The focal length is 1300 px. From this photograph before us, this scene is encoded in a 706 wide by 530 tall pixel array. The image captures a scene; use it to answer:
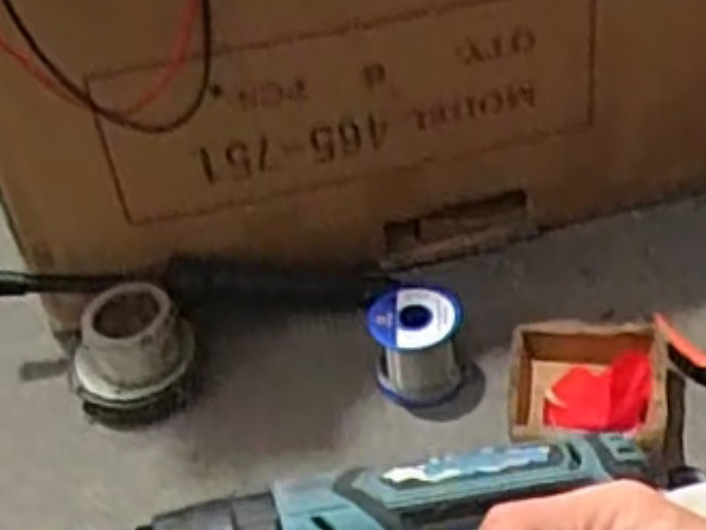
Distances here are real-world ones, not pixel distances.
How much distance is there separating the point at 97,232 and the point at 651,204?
0.441 metres

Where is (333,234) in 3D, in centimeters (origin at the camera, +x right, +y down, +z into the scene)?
(-1.5, -2.3, 102.4)

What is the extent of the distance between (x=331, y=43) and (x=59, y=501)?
384 mm

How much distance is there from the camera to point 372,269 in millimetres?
1047

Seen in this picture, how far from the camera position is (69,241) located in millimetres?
993

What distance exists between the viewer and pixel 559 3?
938mm

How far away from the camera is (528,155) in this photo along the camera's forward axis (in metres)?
1.027

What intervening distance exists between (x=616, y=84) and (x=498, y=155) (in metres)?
0.119

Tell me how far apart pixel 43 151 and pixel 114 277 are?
0.420 ft

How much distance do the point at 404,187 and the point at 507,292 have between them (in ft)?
0.473

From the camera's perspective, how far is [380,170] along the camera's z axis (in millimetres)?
989

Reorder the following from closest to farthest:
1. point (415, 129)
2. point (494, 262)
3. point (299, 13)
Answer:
point (299, 13) < point (415, 129) < point (494, 262)

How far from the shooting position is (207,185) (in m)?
0.974

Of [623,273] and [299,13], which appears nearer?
[299,13]

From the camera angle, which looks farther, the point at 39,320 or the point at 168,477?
the point at 39,320

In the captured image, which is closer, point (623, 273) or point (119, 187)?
point (119, 187)

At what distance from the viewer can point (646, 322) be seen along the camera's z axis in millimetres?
934

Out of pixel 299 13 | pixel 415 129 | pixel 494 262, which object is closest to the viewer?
pixel 299 13

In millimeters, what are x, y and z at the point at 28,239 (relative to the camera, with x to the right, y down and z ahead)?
(-241, -19, 987)

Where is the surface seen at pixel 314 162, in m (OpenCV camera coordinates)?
(-0.028, -0.075, 0.967)

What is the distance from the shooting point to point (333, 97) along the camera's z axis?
0.931 m

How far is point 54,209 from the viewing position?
0.972m

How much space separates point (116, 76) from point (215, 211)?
13.9 cm
